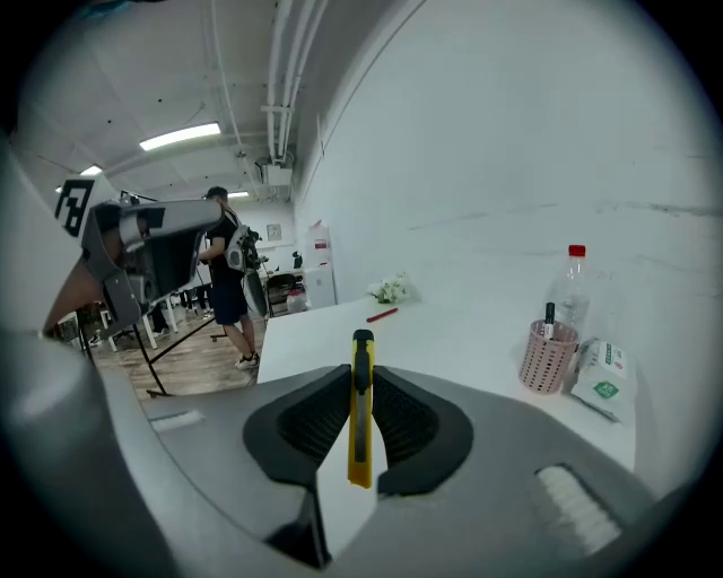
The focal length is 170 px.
* **estimated depth of the yellow utility knife at (359,408):** 4 inches
* **the yellow utility knife at (359,408) ↔ pixel (225,182) distance:** 201 inches
* **real distance pixel (508,212) to pixel (348,169):** 42 inches
* **farthest of pixel (216,374) and pixel (225,182):** Pixel (225,182)
* **measured depth of pixel (212,359):** 55 inches
